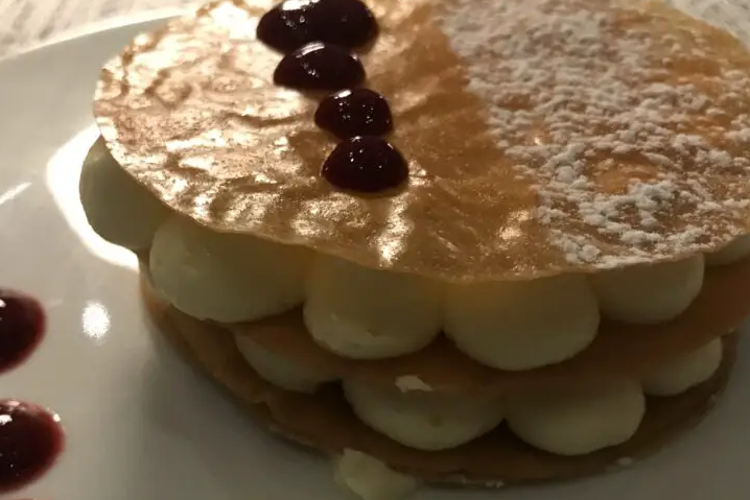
Looking through the camera, the white cream layer seen at (381, 295) is about 0.216 m away.
In camera coordinates, the layered pastry dessert seen at (450, 214) has a depth of 0.217 m.
Straight-line distance, the crisp pastry disc seen at (474, 123) to the layered pastry dessert seen at (450, 214): 0.022 m.
The crisp pastry disc seen at (474, 123) has a depth from the camera of 0.233 m.
